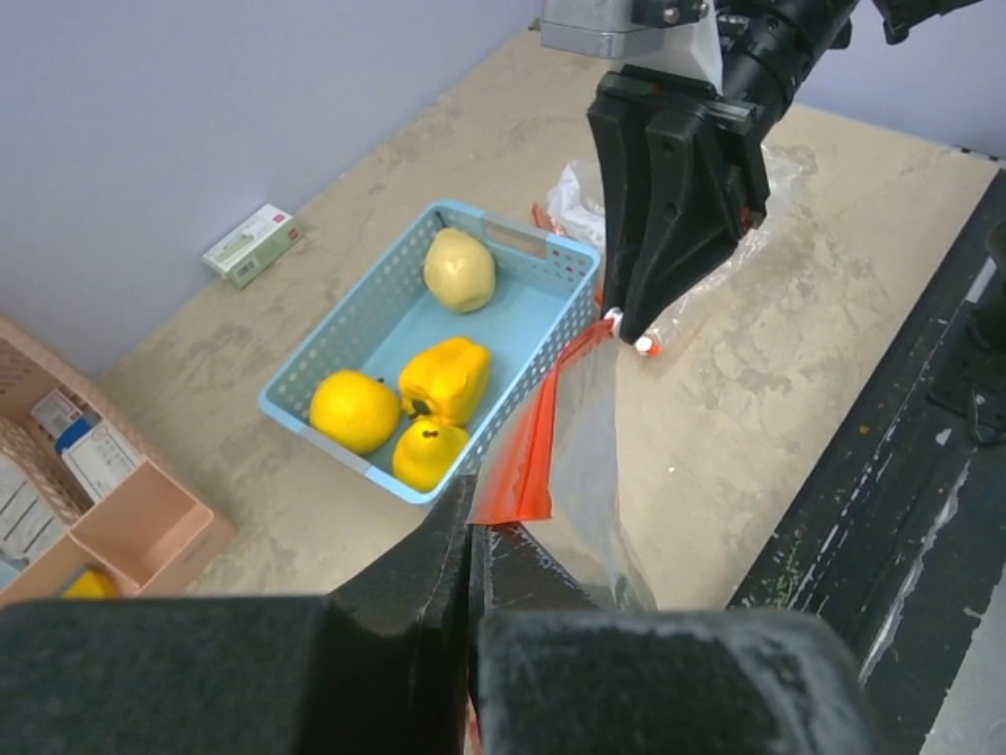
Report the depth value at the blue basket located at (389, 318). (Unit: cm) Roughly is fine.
That's 66 cm.
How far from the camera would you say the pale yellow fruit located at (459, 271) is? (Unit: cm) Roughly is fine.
That's 63 cm.
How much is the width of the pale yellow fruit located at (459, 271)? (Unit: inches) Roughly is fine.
I'd put it at 3 in.
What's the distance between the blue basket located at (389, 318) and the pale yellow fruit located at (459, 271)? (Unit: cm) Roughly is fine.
10 cm
